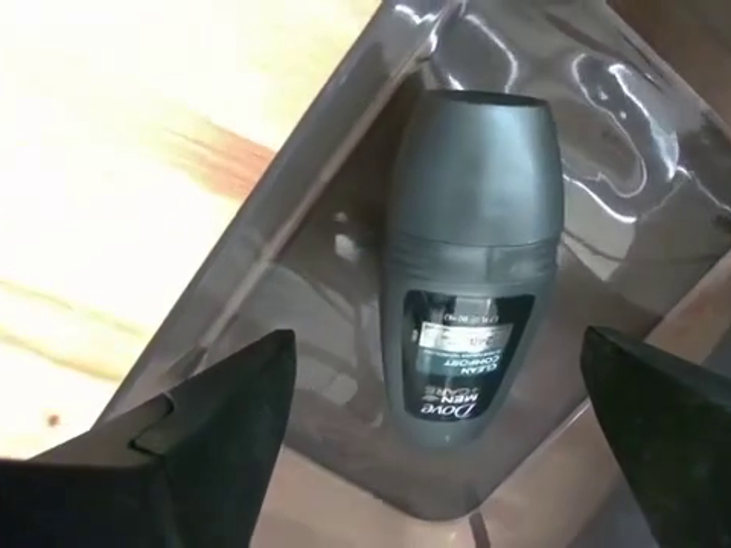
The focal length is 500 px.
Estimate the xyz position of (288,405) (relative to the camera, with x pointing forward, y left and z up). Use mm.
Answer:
(103, 15, -27)

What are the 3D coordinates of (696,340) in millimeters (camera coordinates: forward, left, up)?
(168, -118, -24)

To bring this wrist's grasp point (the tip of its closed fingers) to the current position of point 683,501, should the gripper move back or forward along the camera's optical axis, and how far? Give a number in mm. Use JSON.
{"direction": "back", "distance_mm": 34}

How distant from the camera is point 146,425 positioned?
6.7 cm

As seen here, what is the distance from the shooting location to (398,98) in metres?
0.14

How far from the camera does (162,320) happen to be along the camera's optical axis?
16.9 cm

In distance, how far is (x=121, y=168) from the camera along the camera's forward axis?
15.3 centimetres

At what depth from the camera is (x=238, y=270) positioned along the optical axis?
0.532 ft

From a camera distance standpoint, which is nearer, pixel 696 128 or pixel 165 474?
pixel 165 474

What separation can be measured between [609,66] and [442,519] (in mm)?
174

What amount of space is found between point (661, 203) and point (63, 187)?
0.613 feet

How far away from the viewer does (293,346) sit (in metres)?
0.11

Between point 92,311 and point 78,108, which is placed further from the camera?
point 92,311

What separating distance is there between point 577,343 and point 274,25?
140mm

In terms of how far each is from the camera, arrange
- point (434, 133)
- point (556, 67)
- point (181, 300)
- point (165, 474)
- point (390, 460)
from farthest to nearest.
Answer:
point (390, 460), point (181, 300), point (556, 67), point (434, 133), point (165, 474)

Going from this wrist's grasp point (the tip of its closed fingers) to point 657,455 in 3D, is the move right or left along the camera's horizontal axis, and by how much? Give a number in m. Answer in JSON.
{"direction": "right", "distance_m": 0.030}

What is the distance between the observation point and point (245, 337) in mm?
170

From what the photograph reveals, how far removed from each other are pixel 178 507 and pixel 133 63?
0.13 meters

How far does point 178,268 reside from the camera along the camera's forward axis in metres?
0.16

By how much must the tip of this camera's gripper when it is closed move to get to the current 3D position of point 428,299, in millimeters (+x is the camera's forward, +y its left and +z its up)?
(11, 4, 12)

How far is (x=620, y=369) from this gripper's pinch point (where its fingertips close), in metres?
0.03

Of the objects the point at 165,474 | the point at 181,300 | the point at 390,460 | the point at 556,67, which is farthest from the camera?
the point at 390,460

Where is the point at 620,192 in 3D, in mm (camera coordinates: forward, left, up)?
(152, -82, 26)

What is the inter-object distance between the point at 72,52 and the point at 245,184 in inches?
2.29

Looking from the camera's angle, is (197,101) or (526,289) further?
(197,101)

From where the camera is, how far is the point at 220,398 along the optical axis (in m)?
0.07

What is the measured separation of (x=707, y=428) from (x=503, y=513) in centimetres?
14.7
